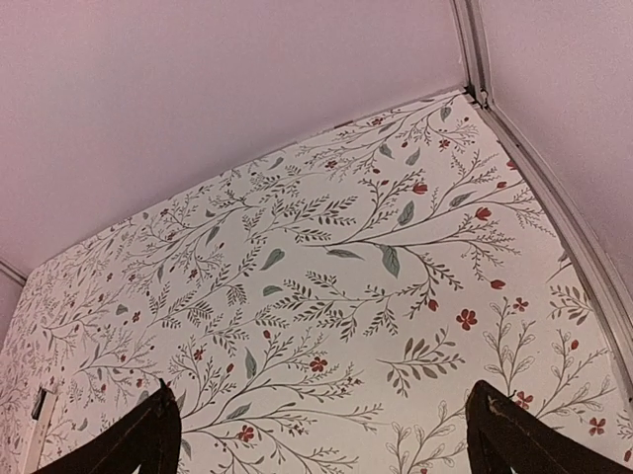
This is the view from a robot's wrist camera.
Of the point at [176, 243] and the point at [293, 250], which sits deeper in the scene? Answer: point at [176, 243]
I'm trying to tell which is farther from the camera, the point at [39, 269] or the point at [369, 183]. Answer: point at [39, 269]
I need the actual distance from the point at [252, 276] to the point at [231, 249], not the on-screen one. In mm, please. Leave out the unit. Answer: 60
